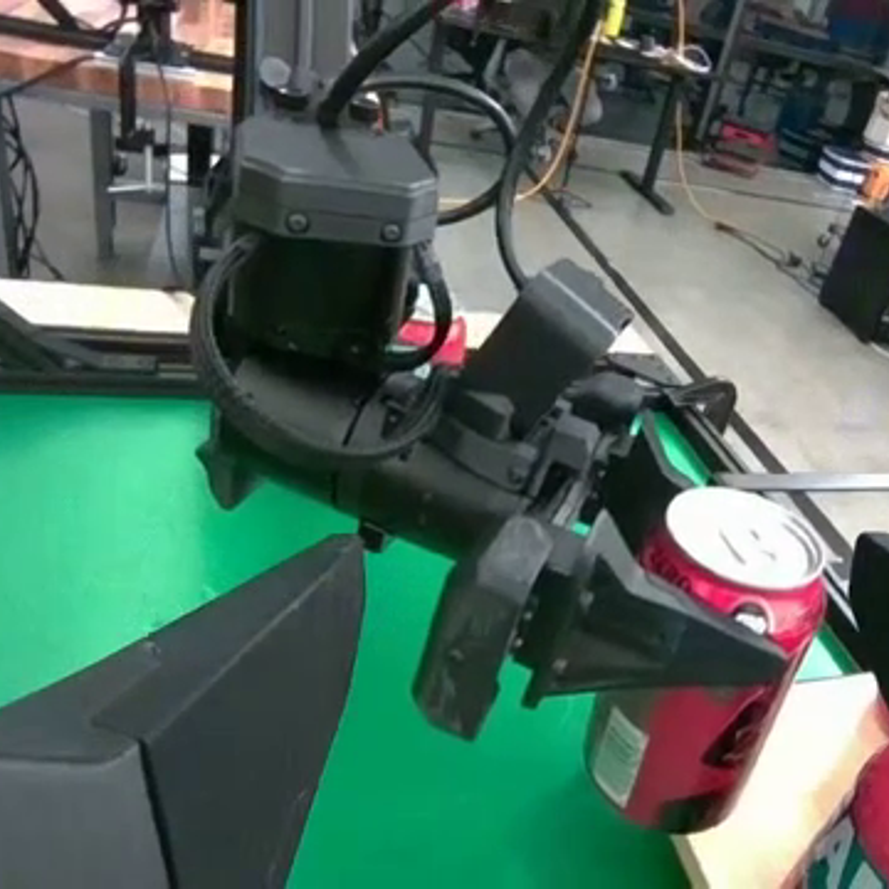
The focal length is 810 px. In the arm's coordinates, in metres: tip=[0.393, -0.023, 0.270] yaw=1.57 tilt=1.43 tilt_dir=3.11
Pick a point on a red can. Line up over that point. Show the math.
Red can: pixel (887, 848)
Going straight down, the gripper lands: below the picture
Error right in the picture ≈ 0.111 m
Error up in the picture ≈ 0.055 m
Picture right, in the arm's axes = (cos(yaw), sin(yaw)) = (cos(1.57), sin(1.57)) = (0.001, 1.000)
Picture up, in the arm's axes = (-sin(yaw), cos(yaw)) = (-1.000, 0.001)
Move = error right * picture right + error up * picture up = 0.111 * (0.001, 1.000) + 0.055 * (-1.000, 0.001) = (-0.055, 0.111) m
Target = tip + move = (0.393, -0.023) + (-0.055, 0.111) = (0.338, 0.088) m
Distance to move = sqrt((-0.055)^2 + 0.111^2) = 0.124 m
Lined up before moving (within 0.02 m)? 0.124 >= 0.02, so no
